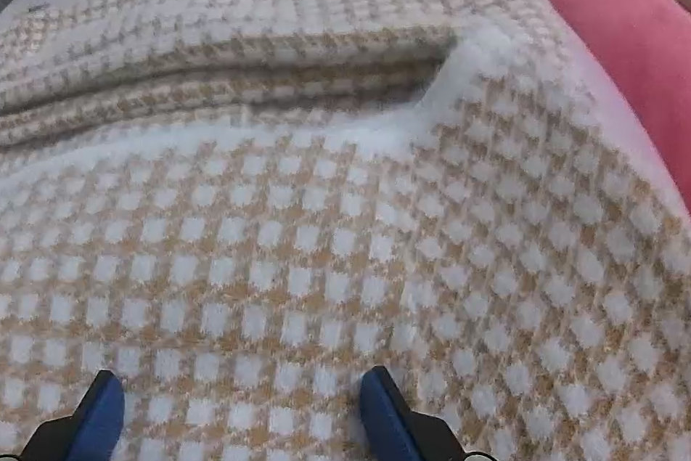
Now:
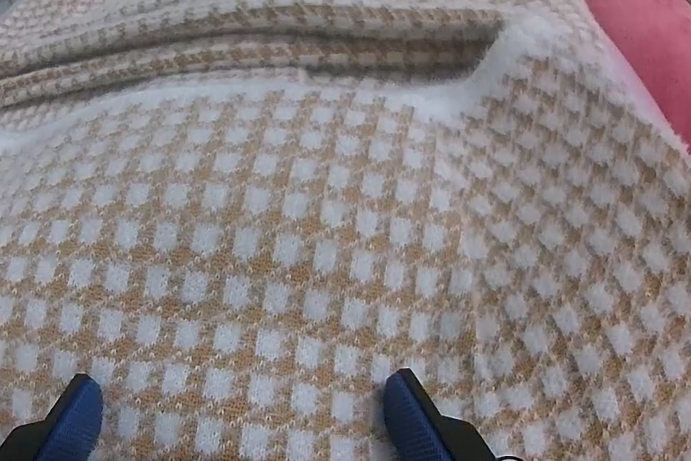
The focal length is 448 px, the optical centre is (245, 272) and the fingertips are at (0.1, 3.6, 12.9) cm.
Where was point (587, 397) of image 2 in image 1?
out of view
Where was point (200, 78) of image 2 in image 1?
[143, 124]
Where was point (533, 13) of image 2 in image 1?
[489, 22]
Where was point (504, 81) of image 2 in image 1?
[456, 106]
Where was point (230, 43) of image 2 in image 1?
[171, 84]
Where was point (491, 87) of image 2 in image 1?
[443, 112]
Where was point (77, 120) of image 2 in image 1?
[22, 181]
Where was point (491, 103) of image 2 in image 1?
[442, 130]
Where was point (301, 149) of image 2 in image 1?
[230, 207]
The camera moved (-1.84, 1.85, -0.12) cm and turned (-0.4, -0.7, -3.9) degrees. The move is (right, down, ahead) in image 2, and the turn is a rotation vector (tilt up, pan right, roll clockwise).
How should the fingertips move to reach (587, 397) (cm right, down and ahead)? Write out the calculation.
In image 1: out of view, so can't triangulate
Depth: about 8.8 cm
Right of the camera: about 8.8 cm
Down from the camera: about 3.3 cm
From the fingertips = (right, down, depth) - fingertips = (8.8, 3.3, 8.8) - (0.1, 3.6, 12.9) = (8.7, -0.3, -4.1) cm
Would closing now pinch that exact spot? no
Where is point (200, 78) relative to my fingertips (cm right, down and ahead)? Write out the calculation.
In image 1: (143, 124)
Lens distortion: large, but it has little effect on this depth
With the camera's turn undone = (143, 124) rotated by (0.4, 0.7, 3.9) degrees = (159, 114)
Disparity in x = 159 - 200 = -41 px
Pixels from centre = 159 - 245 = -86 px
Depth = (focal length * move right - pixels from centre * move ahead) / disparity = (448 * (-1.84) - (-86) * (-0.12)) / (-41) = (-824.32 - 10.32) / (-41) = -834.64 / (-41) = 20.4 cm
Right of the camera: about -2.2 cm
Down from the camera: about -9.4 cm
From the fingertips = (right, down, depth) - fingertips = (-2.2, -9.4, 20.4) - (0.1, 3.6, 12.9) = (-2.3, -13.0, 7.5) cm
Would closing now pinch that exact spot? no
